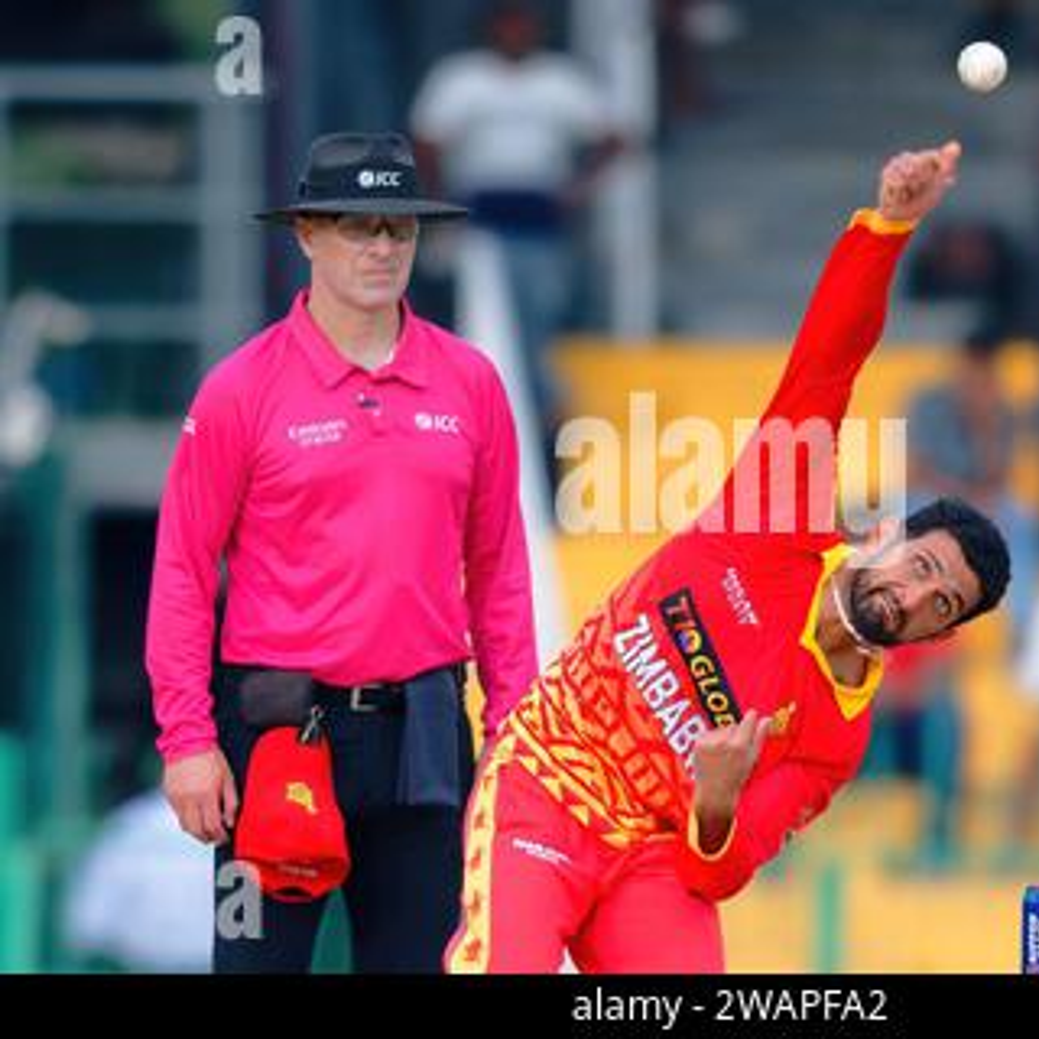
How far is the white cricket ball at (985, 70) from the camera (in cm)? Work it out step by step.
Opposite edges: (984, 40), (984, 93)
Real size ~ 9.8 cm
Apparent size = 93 - 40 = 53 px
Focal length ~ 4920 px
Distance = focal length * real size / apparent size = 4920 * 9.8 / 53 = 909.7 cm
